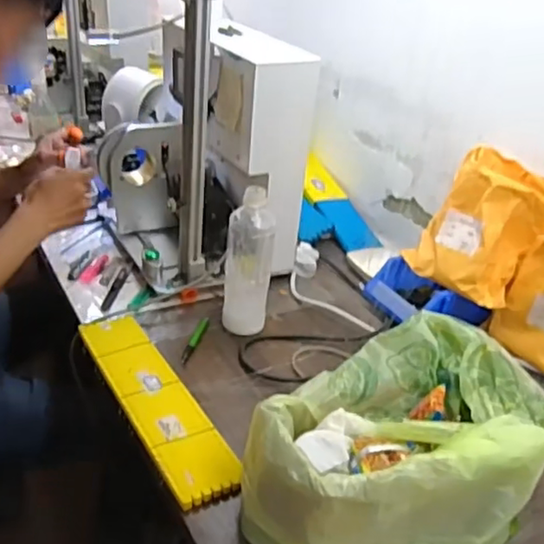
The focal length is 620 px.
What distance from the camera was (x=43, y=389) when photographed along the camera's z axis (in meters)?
0.91

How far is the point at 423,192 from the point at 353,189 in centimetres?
19.4

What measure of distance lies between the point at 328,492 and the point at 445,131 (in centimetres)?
71.8

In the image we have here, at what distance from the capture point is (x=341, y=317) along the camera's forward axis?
3.115ft

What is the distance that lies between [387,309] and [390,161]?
0.33 meters

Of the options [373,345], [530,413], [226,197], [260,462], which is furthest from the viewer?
[226,197]

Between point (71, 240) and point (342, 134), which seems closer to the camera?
point (71, 240)

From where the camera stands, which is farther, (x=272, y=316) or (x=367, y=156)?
(x=367, y=156)

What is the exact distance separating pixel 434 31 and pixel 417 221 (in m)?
0.30

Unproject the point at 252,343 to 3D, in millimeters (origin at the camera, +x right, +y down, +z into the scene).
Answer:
(-28, 104, 872)

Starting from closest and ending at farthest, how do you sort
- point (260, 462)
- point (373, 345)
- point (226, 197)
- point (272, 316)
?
point (260, 462), point (373, 345), point (272, 316), point (226, 197)

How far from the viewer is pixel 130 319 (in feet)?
2.89

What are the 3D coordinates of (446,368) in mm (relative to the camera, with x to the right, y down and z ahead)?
(192, 108, 691)

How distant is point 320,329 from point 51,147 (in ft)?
1.87

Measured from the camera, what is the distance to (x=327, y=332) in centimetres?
90.5

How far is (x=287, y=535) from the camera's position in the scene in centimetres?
55.0

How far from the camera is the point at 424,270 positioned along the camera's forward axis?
3.103 feet

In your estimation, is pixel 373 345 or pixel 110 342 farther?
pixel 110 342

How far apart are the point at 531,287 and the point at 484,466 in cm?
37.0

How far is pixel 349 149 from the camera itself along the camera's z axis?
4.132 ft

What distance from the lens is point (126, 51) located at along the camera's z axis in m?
1.54

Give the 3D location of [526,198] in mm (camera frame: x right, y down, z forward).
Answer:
(332, -92, 857)

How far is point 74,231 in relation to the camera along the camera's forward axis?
44.71 inches
